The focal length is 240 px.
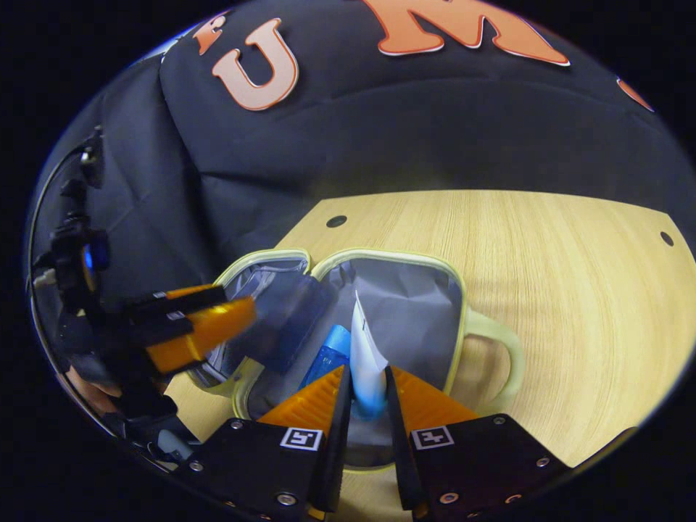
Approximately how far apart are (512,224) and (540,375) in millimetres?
312

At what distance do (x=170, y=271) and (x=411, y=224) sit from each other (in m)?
0.714

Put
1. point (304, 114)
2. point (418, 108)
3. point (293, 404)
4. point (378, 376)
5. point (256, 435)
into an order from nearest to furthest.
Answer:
point (256, 435), point (293, 404), point (378, 376), point (418, 108), point (304, 114)

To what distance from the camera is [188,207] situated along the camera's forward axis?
0.680 metres

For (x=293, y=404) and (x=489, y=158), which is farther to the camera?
(x=489, y=158)

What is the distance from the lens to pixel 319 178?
643 millimetres

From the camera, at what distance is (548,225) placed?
329 mm

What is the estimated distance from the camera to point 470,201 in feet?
1.524

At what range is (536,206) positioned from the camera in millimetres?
378

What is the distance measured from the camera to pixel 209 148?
61.7cm

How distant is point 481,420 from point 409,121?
54.7 cm

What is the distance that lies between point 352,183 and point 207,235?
21.40 inches

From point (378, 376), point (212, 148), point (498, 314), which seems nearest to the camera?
point (378, 376)

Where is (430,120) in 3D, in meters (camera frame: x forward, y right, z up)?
(0.398, 0.164, 0.338)

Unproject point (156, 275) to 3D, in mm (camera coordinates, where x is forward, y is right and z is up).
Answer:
(565, -599, -29)

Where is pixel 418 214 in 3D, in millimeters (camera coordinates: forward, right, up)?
(493, 151, 116)

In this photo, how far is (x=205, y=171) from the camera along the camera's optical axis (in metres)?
0.717

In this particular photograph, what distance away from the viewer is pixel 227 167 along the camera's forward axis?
0.681 m

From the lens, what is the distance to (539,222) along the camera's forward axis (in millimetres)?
345

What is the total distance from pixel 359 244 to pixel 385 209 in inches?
5.53

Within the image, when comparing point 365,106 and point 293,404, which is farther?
point 365,106

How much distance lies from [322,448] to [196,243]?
2.776 feet

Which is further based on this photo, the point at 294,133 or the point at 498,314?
the point at 294,133
